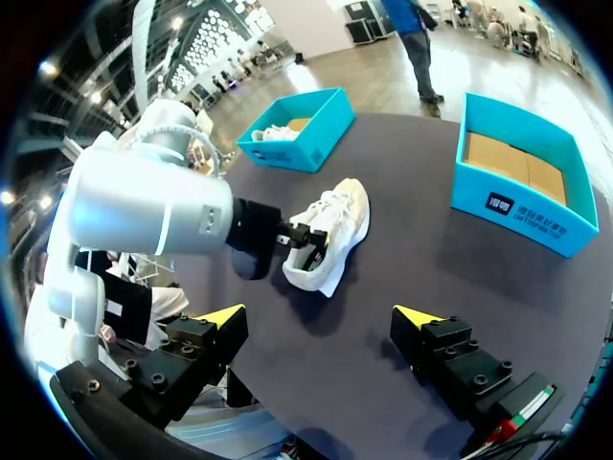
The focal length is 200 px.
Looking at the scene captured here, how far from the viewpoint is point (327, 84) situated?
2708 mm

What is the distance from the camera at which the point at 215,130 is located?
4268mm

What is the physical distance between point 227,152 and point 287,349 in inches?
142.07

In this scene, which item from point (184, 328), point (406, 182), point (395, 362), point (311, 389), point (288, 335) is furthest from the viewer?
point (406, 182)

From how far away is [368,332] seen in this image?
36.0cm

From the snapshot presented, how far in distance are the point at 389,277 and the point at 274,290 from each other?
28.8 cm

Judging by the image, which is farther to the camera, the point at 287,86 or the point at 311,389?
the point at 287,86

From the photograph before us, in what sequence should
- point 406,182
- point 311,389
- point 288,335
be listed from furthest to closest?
point 406,182, point 288,335, point 311,389

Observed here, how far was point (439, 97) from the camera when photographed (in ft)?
4.99

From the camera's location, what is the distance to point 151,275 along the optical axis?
286.6 cm

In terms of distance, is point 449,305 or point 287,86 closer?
point 449,305

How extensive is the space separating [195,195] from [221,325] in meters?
0.14

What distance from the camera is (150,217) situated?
5.04 inches

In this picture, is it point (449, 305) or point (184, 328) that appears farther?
point (449, 305)

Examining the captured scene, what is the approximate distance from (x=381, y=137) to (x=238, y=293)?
2.149 ft

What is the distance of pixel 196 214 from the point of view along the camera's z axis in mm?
165

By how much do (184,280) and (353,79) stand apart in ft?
11.17

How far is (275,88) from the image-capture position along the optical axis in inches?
144.72

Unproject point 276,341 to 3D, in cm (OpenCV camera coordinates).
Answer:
(-10.6, 25.8, 43.5)

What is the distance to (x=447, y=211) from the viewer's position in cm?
38.5

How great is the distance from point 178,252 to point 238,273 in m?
0.12

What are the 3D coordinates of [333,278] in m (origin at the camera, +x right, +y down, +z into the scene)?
(0.029, 0.089, 0.412)

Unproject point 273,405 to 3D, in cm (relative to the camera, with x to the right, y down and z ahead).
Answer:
(-11.5, 42.0, 35.5)
